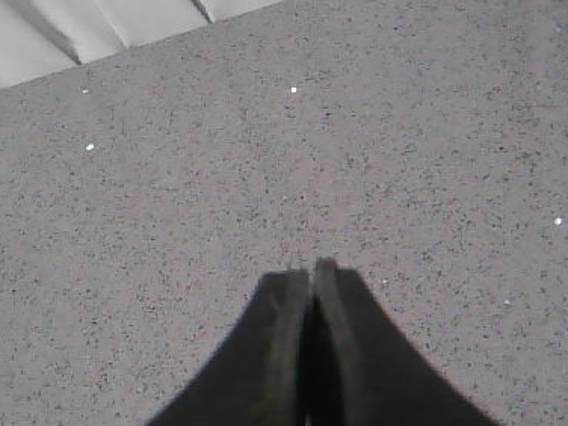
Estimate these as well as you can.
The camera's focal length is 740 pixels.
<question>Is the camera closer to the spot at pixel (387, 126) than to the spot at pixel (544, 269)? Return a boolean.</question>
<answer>false</answer>
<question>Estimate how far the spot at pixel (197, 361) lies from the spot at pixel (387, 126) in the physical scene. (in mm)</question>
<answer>~213mm</answer>
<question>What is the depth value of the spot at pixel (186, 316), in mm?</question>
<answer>~510mm</answer>
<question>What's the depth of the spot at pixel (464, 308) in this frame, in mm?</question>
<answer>~441mm</answer>
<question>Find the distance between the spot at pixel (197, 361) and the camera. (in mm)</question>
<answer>~487mm</answer>
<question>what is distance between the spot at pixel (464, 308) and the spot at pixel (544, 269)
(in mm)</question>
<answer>~52mm</answer>
